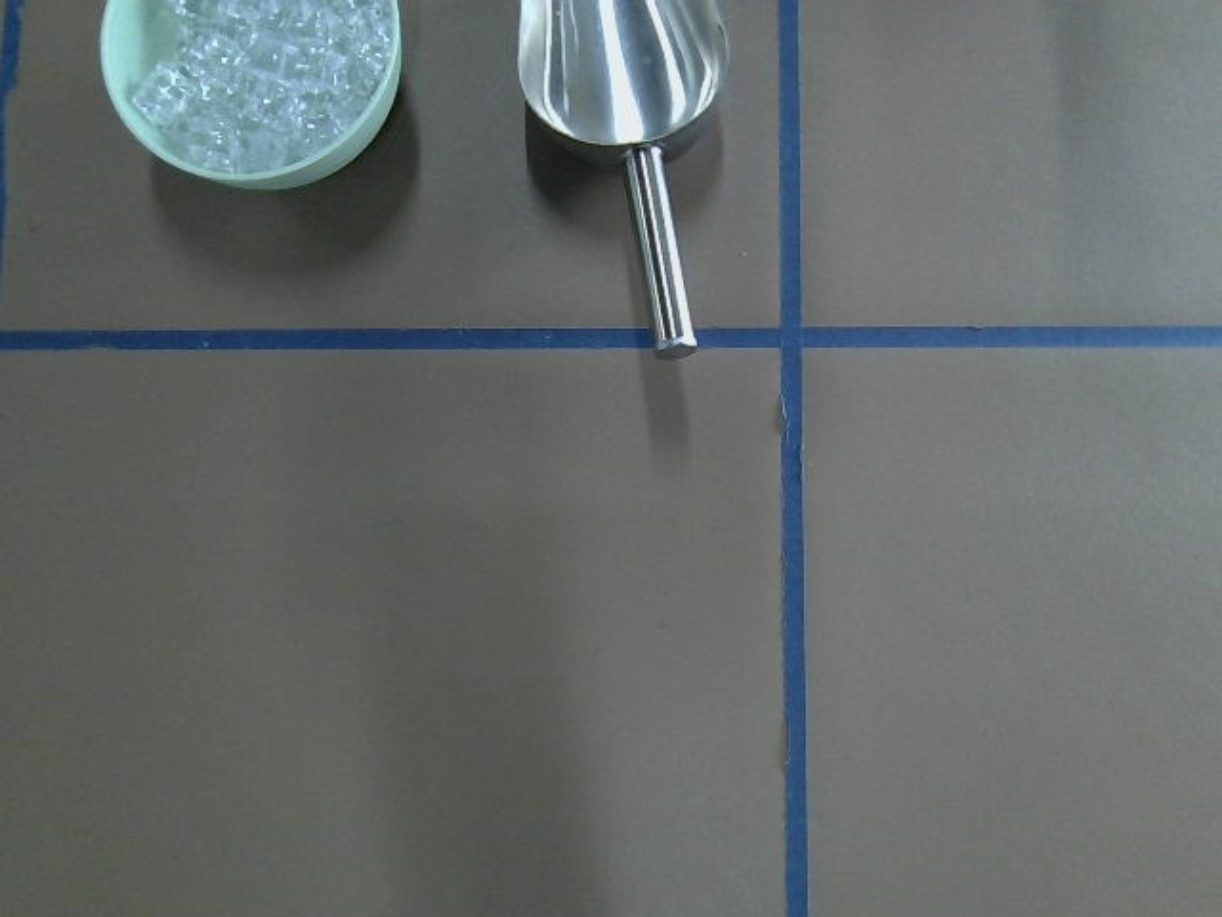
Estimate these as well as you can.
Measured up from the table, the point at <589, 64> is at 27 millimetres.
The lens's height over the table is 424 millimetres.
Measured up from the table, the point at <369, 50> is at 37 millimetres.
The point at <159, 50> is 39 millimetres above the table.
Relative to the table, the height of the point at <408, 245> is 0 millimetres.
